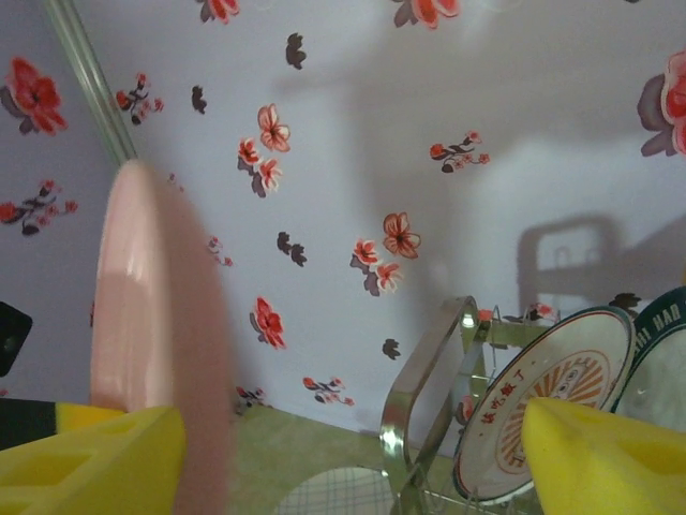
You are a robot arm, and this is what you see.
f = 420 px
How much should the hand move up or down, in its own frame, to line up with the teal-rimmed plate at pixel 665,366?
12.0 cm down.
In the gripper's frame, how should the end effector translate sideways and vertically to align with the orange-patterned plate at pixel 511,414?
14.0 cm to the right, 19.8 cm down.
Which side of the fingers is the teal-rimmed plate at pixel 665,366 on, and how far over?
22.4 cm to the right.
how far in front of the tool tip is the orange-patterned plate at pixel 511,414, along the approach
19.7 cm.
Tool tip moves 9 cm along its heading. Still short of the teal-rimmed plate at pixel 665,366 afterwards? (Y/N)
Y.
